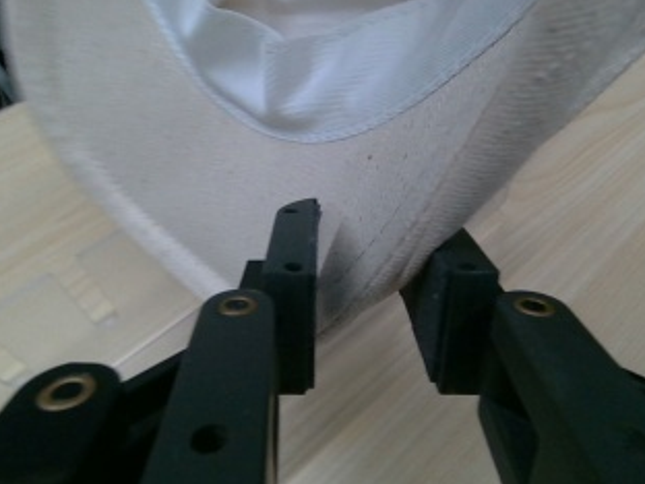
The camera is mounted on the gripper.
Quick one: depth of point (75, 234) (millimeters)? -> approx. 270 millimeters
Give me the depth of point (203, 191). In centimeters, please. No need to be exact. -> approx. 18 centimeters
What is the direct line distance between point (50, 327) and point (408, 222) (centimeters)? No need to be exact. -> approx. 16 centimeters
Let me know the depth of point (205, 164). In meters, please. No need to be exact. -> approx. 0.18 meters
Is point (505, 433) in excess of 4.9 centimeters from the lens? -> yes
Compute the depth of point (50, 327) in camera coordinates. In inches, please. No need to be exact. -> approx. 7 inches
